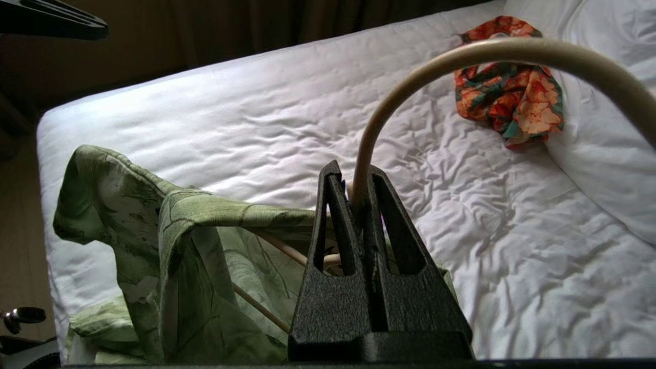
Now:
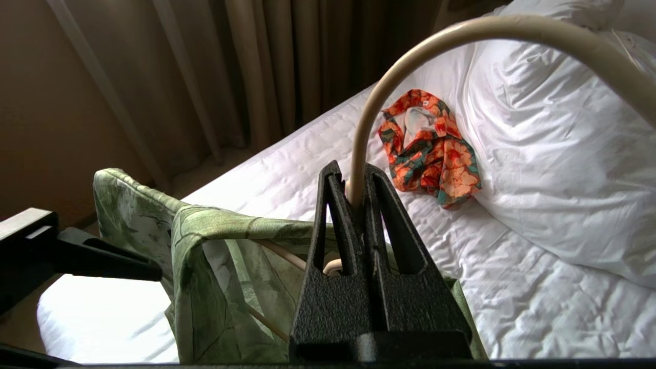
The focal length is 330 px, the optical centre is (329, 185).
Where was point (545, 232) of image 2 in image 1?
[626, 196]
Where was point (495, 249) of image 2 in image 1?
[556, 204]
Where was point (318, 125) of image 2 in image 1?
[383, 31]
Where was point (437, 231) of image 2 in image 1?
[494, 167]
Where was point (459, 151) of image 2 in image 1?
[546, 87]
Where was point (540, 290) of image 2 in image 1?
[600, 258]
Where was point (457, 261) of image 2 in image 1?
[511, 203]
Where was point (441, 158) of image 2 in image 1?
[523, 87]
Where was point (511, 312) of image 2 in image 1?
[562, 269]
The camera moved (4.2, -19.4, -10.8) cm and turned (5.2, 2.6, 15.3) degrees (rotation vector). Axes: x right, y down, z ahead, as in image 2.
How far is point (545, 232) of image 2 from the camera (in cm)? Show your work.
Match in image 1: (626, 196)
Lens distortion: small
With the camera's turn undone = (626, 196) rotated by (-5.2, -2.6, -15.3) degrees = (596, 151)
Parallax in y = 151 - 232 = -81 px
Pixels from centre = 151 - 185 = -34 px
Depth = (focal length · move down - pixels from centre · move ahead) / parallax = (330 · (-19.4) - (-34) · (-10.8)) / (-81) = (-6402 - 367.2) / (-81) = -6769.2 / (-81) = 83.6 cm
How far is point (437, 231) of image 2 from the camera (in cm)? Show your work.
Match in image 1: (494, 167)
Lens distortion: small
With the camera's turn undone = (494, 167) rotated by (-5.2, -2.6, -15.3) degrees = (469, 157)
Parallax in y = 157 - 231 = -74 px
Pixels from centre = 157 - 185 = -28 px
Depth = (focal length · move down - pixels from centre · move ahead) / parallax = (330 · (-19.4) - (-28) · (-10.8)) / (-74) = (-6402 - 302.4) / (-74) = -6704.4 / (-74) = 90.6 cm
